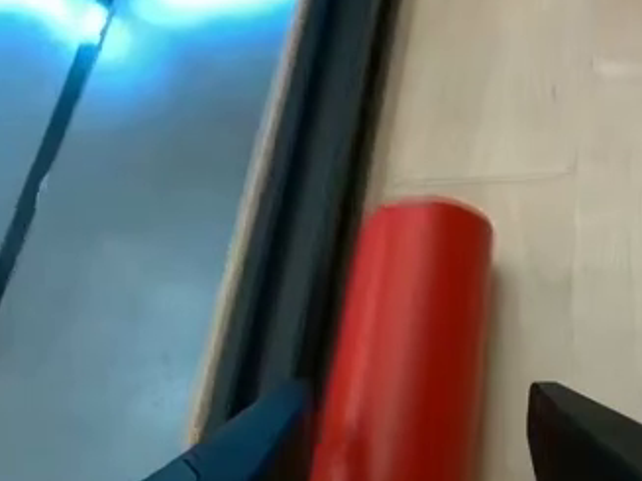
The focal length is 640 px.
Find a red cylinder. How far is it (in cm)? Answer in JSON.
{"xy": [391, 468], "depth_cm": 11.2}
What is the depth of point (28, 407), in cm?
123.3
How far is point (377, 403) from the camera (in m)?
0.12
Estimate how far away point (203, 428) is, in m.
0.14
